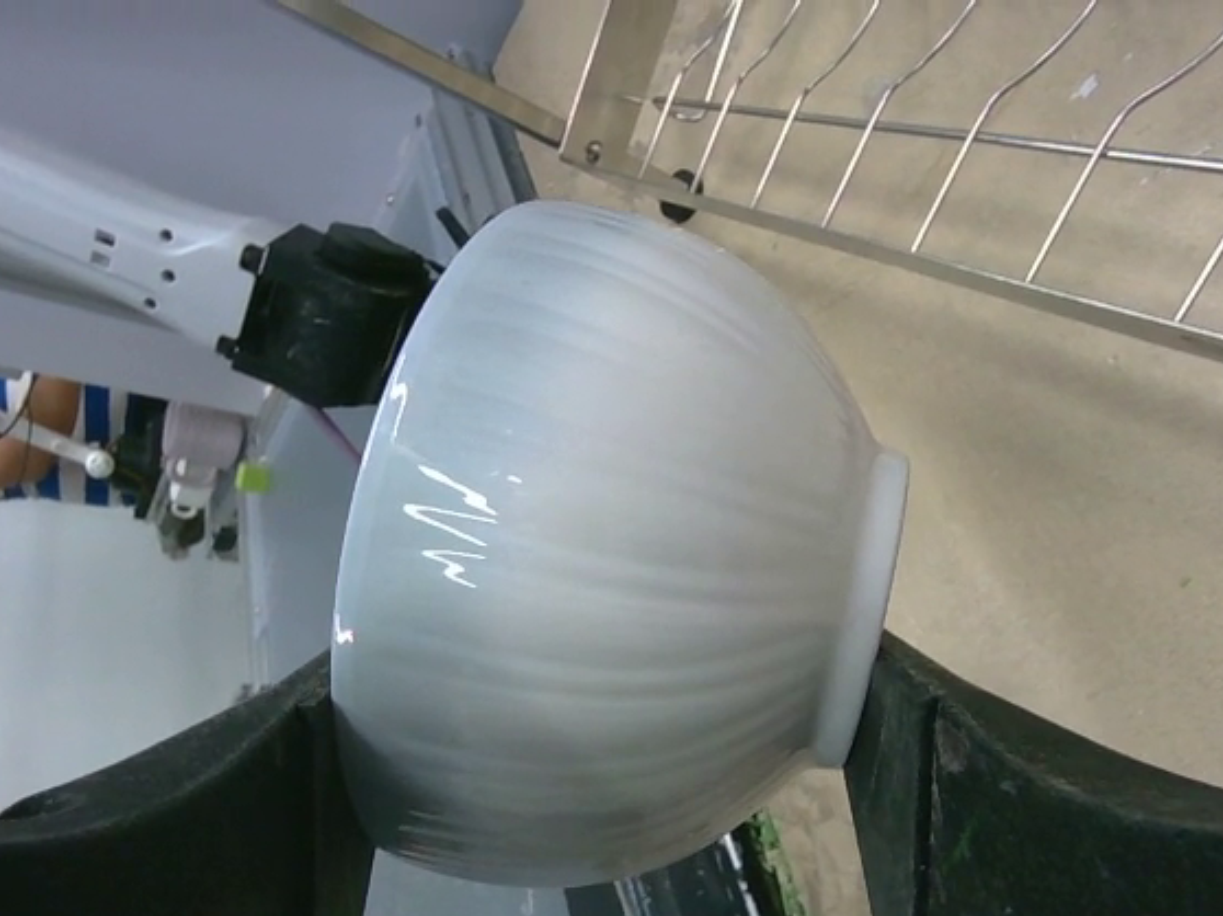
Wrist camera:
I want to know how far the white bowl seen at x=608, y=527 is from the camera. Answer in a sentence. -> The depth of the white bowl seen at x=608, y=527 is 4.0 in.
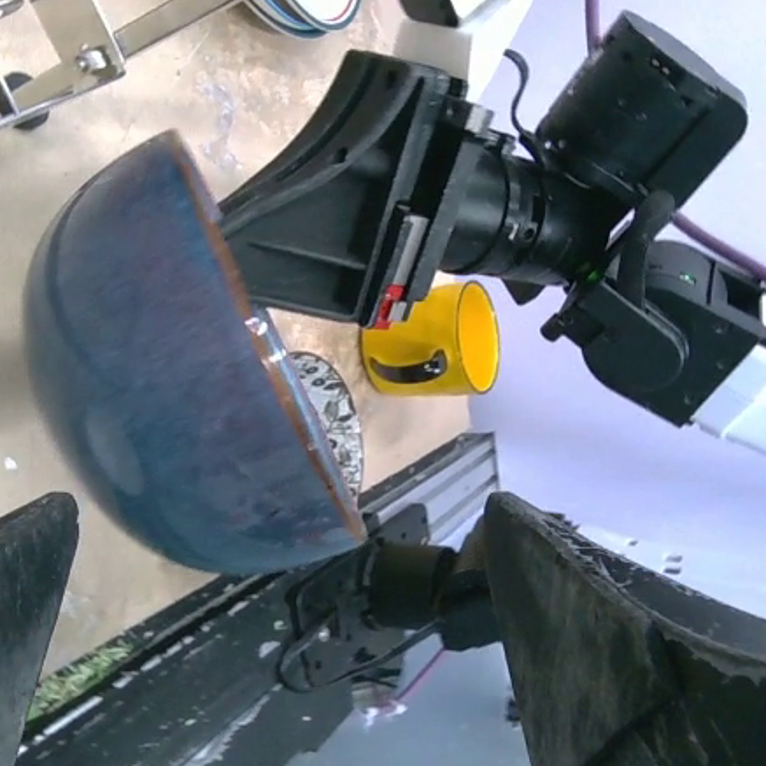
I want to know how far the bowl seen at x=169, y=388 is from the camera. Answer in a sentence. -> The depth of the bowl seen at x=169, y=388 is 6.1 in.
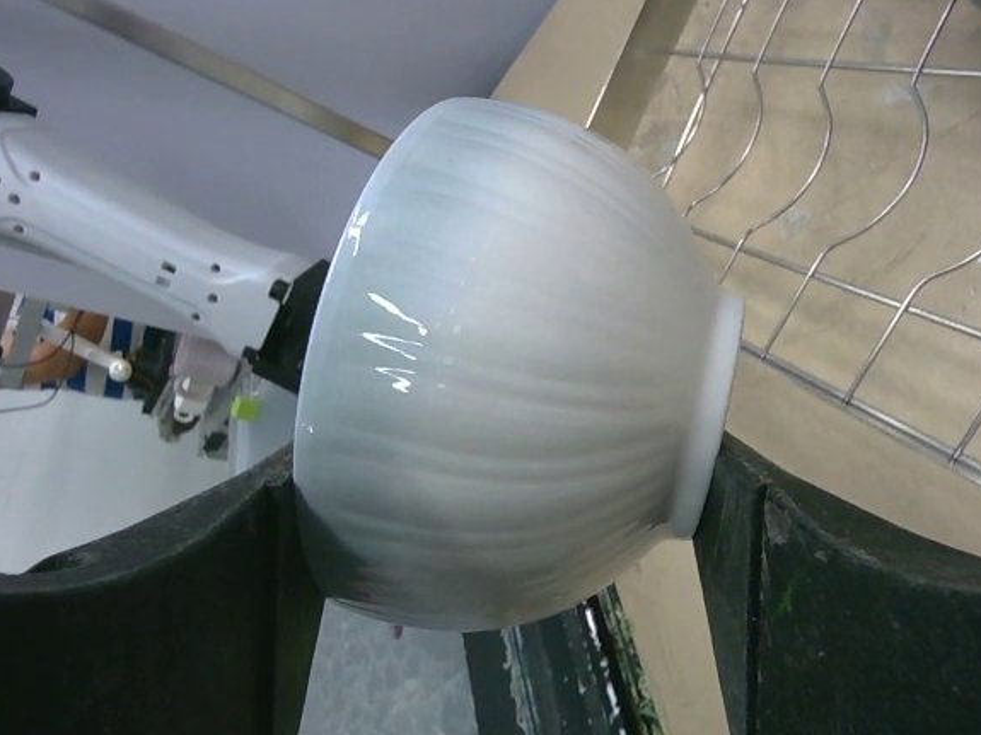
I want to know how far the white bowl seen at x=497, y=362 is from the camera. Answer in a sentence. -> The depth of the white bowl seen at x=497, y=362 is 4.0 in.
